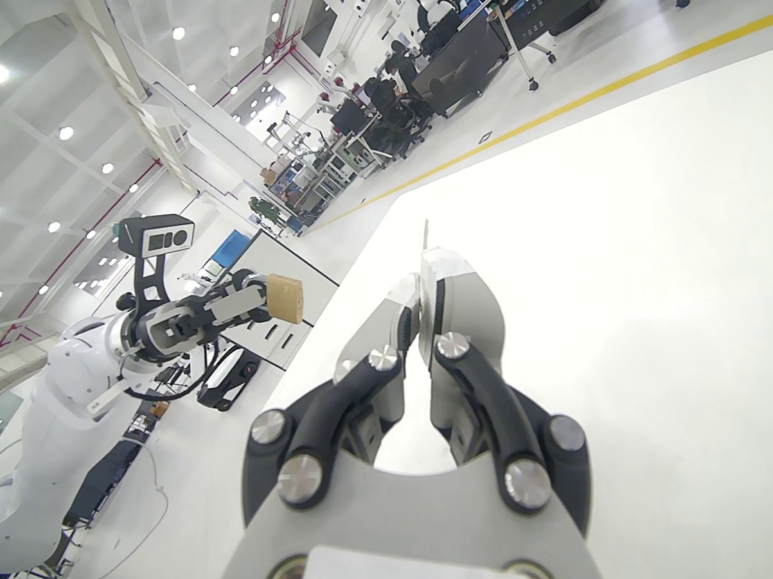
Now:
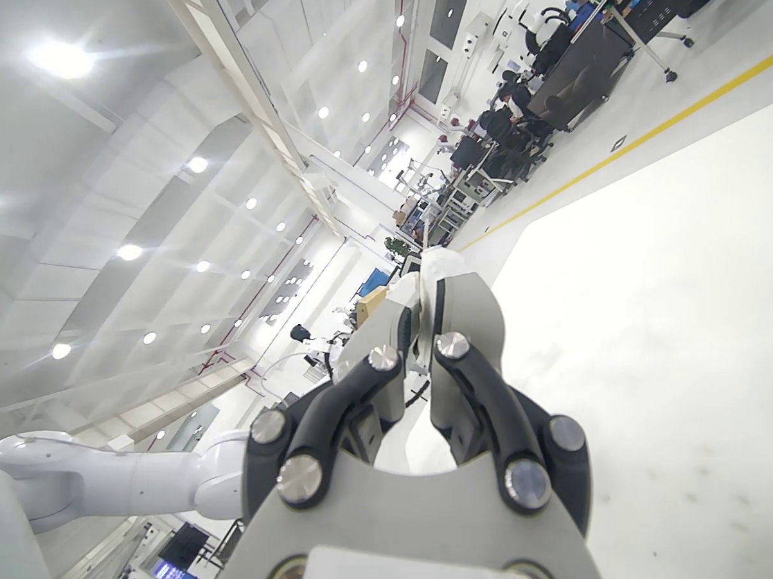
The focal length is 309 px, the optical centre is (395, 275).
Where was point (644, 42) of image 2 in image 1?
[518, 48]
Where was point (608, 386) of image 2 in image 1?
hidden
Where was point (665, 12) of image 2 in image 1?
[539, 24]
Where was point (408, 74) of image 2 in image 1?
[292, 15]
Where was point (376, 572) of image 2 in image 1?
on the gripper
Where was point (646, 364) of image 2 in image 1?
hidden
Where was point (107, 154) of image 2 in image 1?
out of view
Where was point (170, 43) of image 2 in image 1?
out of view
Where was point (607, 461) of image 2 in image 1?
hidden
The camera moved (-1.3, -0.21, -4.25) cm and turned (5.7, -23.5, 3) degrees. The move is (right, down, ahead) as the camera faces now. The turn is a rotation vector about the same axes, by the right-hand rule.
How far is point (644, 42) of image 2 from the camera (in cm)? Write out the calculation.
Match in image 1: (518, 48)
Lens distortion: too large to triangulate
Depth ≈ 220.6 cm
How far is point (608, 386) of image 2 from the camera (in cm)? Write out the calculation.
Match in image 1: hidden, so can't triangulate
Depth ≈ 28.0 cm
